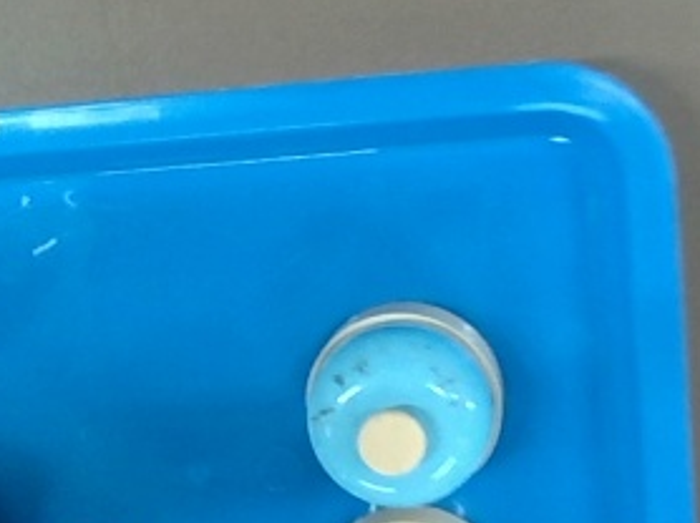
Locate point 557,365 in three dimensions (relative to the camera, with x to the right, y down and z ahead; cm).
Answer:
(6.9, 3.5, 32.2)

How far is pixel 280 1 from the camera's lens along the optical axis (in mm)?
318

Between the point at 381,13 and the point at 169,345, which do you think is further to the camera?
the point at 169,345

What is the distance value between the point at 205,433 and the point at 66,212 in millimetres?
89

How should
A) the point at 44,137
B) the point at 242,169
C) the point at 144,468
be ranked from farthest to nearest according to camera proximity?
the point at 144,468 → the point at 242,169 → the point at 44,137

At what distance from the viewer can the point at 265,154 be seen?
12.74 inches

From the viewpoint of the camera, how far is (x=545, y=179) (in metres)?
0.309

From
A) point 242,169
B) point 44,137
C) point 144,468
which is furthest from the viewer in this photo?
point 144,468

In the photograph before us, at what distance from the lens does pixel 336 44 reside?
317 mm

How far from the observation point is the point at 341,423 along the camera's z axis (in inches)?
11.88

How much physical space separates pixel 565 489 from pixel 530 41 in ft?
0.496

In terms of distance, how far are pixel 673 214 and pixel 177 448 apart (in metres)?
0.189

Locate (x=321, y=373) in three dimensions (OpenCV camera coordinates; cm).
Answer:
(-0.8, 3.5, 31.5)

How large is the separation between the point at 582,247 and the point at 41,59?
190mm

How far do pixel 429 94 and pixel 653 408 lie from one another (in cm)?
11.7

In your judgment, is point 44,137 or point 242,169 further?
point 242,169

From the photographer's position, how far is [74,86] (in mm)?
338

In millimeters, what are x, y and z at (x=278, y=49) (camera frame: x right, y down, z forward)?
(-23, -70, 321)

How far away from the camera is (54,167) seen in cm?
33.6

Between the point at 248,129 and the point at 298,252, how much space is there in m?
0.053

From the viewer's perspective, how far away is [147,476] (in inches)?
14.17

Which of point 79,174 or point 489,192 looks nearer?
point 489,192

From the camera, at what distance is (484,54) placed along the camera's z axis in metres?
0.308
